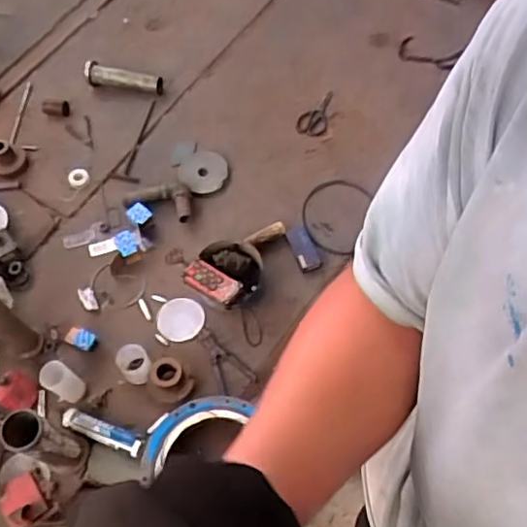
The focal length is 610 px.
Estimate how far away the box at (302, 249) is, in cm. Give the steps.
Endpoints: (292, 226), (315, 271)
True size: about 16.0 cm
Apparent size = sqrt((315 - 292)^2 + (271 - 226)^2) = 51 px
Distance = focal length * true size / apparent size = 610 * 16.0 / 51 = 191.4 cm
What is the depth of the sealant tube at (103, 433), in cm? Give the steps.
Endpoints: (62, 415), (142, 448)
True size: about 23.9 cm
Apparent size = sqrt((142 - 62)^2 + (448 - 415)^2) = 87 px
Distance = focal length * true size / apparent size = 610 * 23.9 / 87 = 167.6 cm
